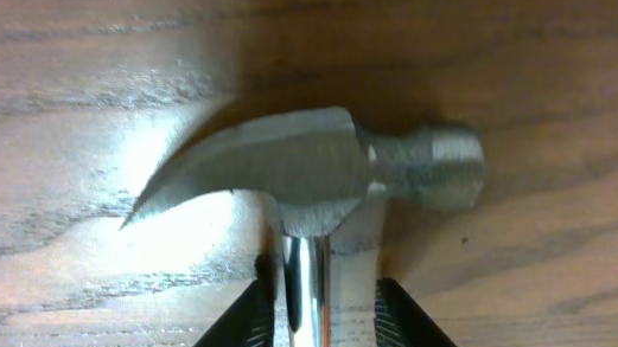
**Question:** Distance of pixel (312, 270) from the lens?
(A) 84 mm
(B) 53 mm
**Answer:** A

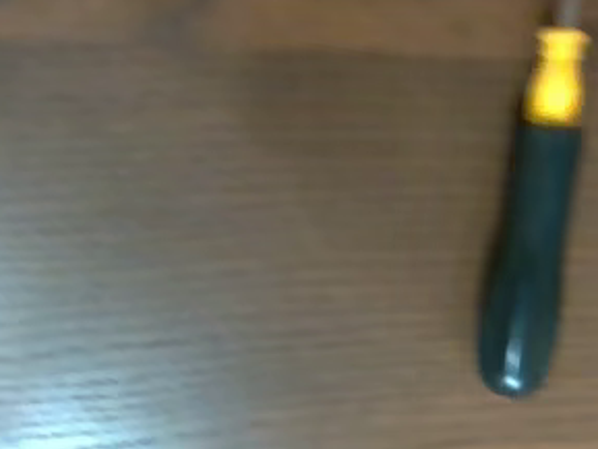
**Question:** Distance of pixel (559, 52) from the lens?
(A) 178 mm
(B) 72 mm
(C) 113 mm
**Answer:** A

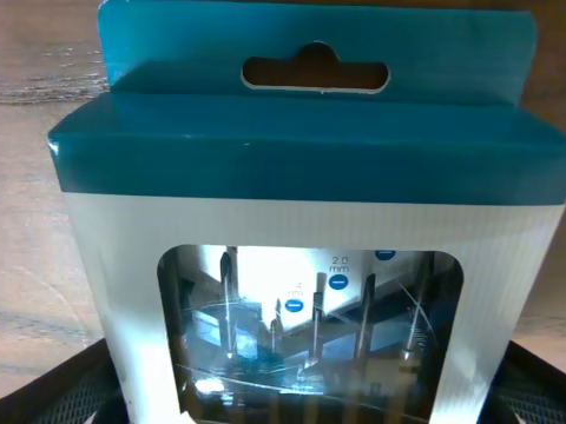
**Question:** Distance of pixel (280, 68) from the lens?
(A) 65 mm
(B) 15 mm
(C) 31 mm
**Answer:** A

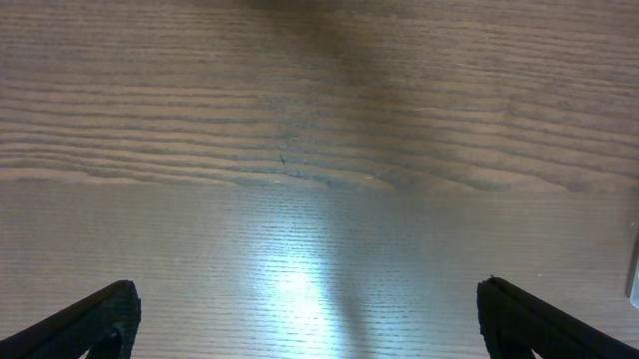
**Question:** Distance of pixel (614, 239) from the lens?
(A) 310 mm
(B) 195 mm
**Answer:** A

